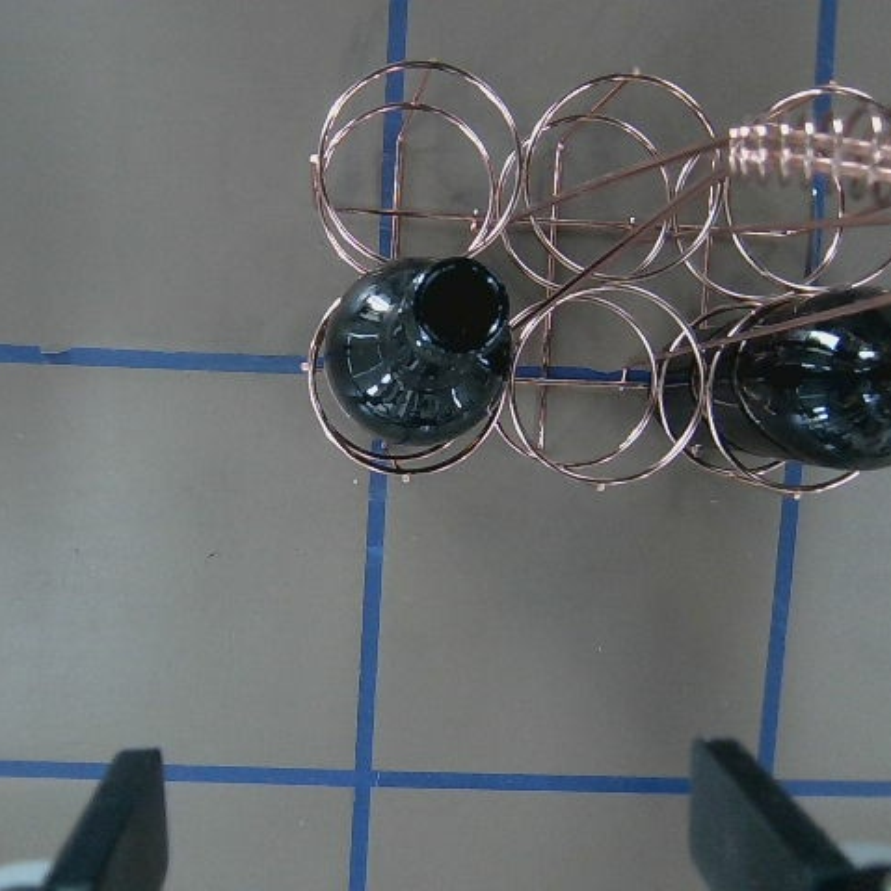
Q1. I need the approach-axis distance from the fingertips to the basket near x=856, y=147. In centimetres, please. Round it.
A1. 1 centimetre

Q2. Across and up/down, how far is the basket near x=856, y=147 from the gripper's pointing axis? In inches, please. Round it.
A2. right: 3 inches, then up: 5 inches

